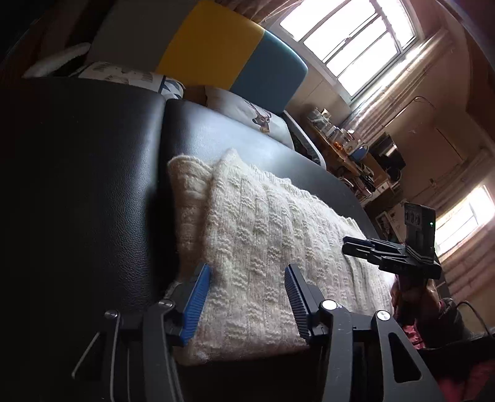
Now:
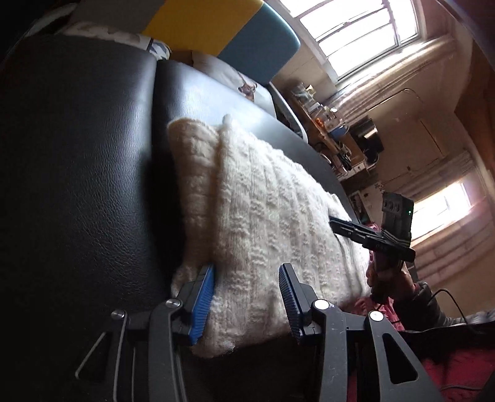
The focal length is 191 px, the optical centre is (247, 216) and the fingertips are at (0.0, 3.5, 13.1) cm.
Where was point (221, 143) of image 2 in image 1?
[213, 177]
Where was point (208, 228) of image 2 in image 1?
[196, 250]
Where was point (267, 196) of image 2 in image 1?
[255, 224]
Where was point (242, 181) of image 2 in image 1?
[230, 208]
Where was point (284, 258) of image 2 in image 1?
[271, 282]
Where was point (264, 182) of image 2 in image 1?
[253, 211]
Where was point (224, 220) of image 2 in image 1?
[212, 239]
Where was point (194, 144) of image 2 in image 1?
[187, 180]
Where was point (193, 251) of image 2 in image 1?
[182, 270]
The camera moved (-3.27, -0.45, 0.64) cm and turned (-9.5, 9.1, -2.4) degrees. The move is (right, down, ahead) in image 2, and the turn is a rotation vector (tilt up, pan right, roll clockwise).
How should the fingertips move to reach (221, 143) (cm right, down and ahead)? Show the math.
Same point in image 1: (213, 177)
Lens distortion: small
With the camera's turn undone = (213, 177) rotated by (9.5, -9.1, 2.4) degrees = (180, 138)
Shift in x = 180 - 221 = -41 px
Pixels from centre = 180 - 247 = -67 px
Depth = (focal length * move right - pixels from centre * move ahead) / shift = (191 * (-3.27) - (-67) * 0.64) / (-41) = (-624.57 - (-42.88)) / (-41) = -581.69 / (-41) = 14.2 cm
Right of the camera ~ -2.0 cm
Down from the camera ~ -5.7 cm
Offset = (right, down, depth) - fingertips = (-2.0, -5.7, 14.2) - (0.0, 3.5, 13.1) = (-2.0, -9.2, 1.1) cm
Between the fingers? no
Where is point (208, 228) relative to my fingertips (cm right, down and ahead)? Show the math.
Same point in image 1: (196, 250)
Lens distortion: small
With the camera's turn undone = (196, 250) rotated by (9.5, -9.1, 2.4) degrees = (162, 216)
Shift in x = 162 - 208 = -46 px
Pixels from centre = 162 - 247 = -85 px
Depth = (focal length * move right - pixels from centre * move ahead) / shift = (191 * (-3.27) - (-85) * 0.64) / (-46) = (-624.57 - (-54.4)) / (-46) = -570.17 / (-46) = 12.4 cm
Right of the camera = (x - centre x) * depth / focal length = (208 - 247) * 12.4 / 191 = -2.5 cm
Down from the camera = (y - centre y) * depth / focal length = (228 - 216) * 12.4 / 191 = 0.8 cm
Offset = (right, down, depth) - fingertips = (-2.5, 0.8, 12.4) - (0.0, 3.5, 13.1) = (-2.5, -2.7, -0.7) cm
Between the fingers? no
